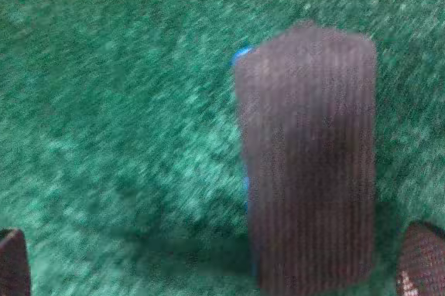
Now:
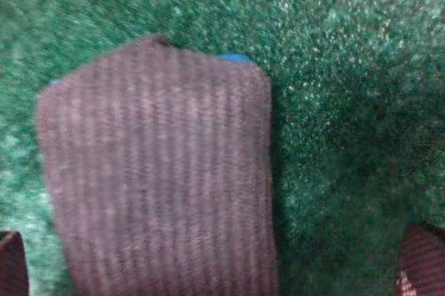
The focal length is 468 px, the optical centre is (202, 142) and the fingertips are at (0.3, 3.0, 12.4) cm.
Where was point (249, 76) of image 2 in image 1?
[366, 42]
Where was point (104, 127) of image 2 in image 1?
[283, 76]
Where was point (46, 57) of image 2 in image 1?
[223, 40]
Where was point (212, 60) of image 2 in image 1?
[344, 34]
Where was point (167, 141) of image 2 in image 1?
[320, 84]
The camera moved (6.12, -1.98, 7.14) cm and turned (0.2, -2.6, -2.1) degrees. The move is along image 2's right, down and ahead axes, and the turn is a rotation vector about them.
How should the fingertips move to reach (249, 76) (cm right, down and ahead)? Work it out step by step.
Match in image 1: (366, 42)
Lens distortion: small
Without the rotation = (366, 42) rotated by (-0.2, 2.6, 2.1) degrees = (394, 49)
Parallax in x = 394 - 249 = 145 px
Pixels from centre = 394 - 202 = 192 px
Depth = (focal length * move right - pixels from centre * move ahead) / parallax = (468 * 6.12 - 192 * 7.14) / 145 = (2864.16 - 1370.88) / 145 = 1493.28 / 145 = 10.3 cm
Right of the camera = (x - centre x) * depth / focal length = (249 - 202) * 10.3 / 468 = 1.0 cm
Down from the camera = (y - centre y) * depth / focal length = (76 - 142) * 10.3 / 468 = -1.5 cm
Offset = (right, down, depth) - fingertips = (1.0, -1.5, 10.3) - (0.3, 3.0, 12.4) = (0.7, -4.5, -2.1) cm
Is that point where the fingertips would close? no
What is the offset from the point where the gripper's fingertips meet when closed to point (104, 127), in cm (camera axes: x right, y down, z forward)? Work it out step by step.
Match in image 1: (283, 76)
Lens distortion: small
Without the rotation = (283, 76) rotated by (-0.2, 2.6, 2.1) degrees = (307, 81)
Parallax in x = 307 - 104 = 203 px
Pixels from centre = 307 - 202 = 105 px
Depth = (focal length * move right - pixels from centre * move ahead) / parallax = (468 * 6.12 - 105 * 7.14) / 203 = (2864.16 - 749.7) / 203 = 2114.46 / 203 = 10.4 cm
Right of the camera = (x - centre x) * depth / focal length = (104 - 202) * 10.4 / 468 = -2.2 cm
Down from the camera = (y - centre y) * depth / focal length = (127 - 142) * 10.4 / 468 = -0.3 cm
Offset = (right, down, depth) - fingertips = (-2.2, -0.3, 10.4) - (0.3, 3.0, 12.4) = (-2.5, -3.3, -2.0) cm
Is that point where the fingertips would close? no
